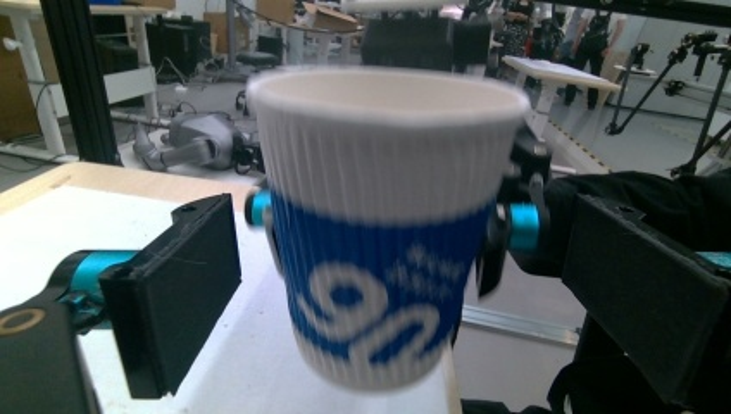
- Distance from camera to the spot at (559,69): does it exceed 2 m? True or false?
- True
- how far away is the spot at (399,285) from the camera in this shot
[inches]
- ~3.7 in
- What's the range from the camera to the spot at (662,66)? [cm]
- ~184.8 cm
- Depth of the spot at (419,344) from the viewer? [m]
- ~0.104 m
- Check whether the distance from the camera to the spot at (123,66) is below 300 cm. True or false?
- True
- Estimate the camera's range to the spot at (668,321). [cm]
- ~6.9 cm
